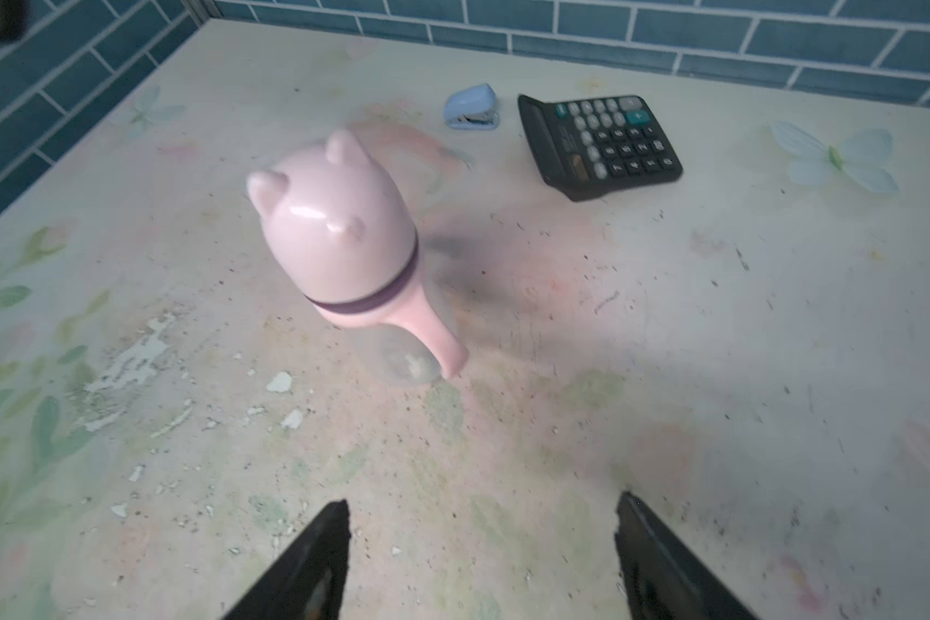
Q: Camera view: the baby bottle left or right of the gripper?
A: left
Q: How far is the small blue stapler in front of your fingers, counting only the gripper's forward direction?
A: 40.0 centimetres
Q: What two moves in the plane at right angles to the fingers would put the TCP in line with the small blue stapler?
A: left: 0.5 centimetres, up: 8.5 centimetres
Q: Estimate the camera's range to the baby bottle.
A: 15.9 centimetres
